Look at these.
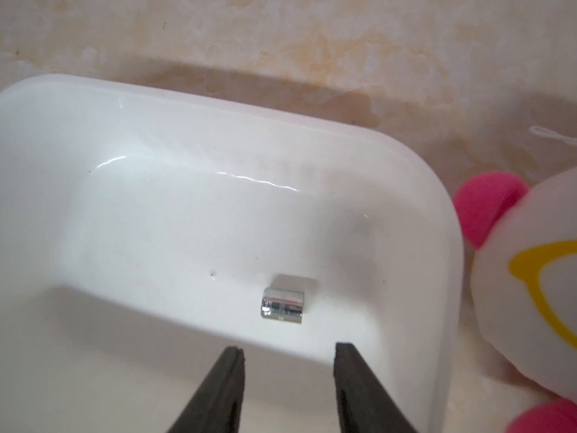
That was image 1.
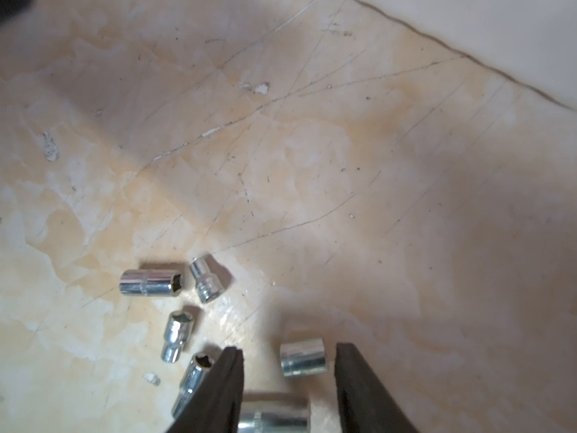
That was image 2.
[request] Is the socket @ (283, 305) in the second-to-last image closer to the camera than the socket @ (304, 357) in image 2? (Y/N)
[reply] N.
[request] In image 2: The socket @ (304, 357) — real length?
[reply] ~2.0 cm.
